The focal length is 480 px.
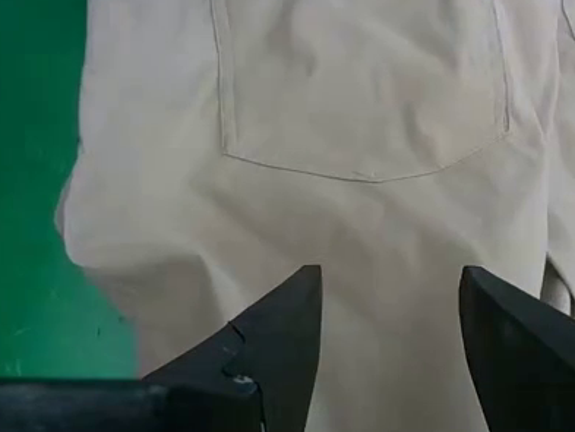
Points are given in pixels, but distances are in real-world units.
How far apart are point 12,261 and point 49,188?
3.5 cm

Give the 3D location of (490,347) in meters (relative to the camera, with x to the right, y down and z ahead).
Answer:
(0.037, 0.024, 0.083)

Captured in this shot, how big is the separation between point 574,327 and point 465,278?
28 millimetres

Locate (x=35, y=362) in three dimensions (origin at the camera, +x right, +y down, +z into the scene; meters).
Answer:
(-0.100, 0.059, 0.201)

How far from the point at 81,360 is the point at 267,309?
15.1 centimetres

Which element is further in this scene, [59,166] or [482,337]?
[59,166]

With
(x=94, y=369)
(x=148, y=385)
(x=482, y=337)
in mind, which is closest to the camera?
(x=148, y=385)

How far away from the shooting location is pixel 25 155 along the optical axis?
0.225 meters

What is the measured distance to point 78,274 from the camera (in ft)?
0.696

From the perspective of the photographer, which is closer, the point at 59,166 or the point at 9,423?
the point at 9,423

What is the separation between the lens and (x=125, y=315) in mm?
206

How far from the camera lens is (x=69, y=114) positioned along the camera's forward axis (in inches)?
9.18

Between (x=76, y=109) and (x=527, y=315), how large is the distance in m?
0.223

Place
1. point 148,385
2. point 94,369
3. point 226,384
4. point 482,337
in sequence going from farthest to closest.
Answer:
point 94,369 > point 482,337 > point 226,384 > point 148,385

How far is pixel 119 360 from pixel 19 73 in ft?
0.474

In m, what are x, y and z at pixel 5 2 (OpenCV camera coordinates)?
(-0.141, -0.107, 0.248)

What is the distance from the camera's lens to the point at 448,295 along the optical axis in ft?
0.642

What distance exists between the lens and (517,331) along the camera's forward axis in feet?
0.238

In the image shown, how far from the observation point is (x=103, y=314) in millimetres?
209

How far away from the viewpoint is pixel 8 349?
0.659 ft

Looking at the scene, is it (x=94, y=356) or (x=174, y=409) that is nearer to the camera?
(x=174, y=409)

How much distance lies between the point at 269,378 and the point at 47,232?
0.594 feet

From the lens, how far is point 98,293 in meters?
0.210
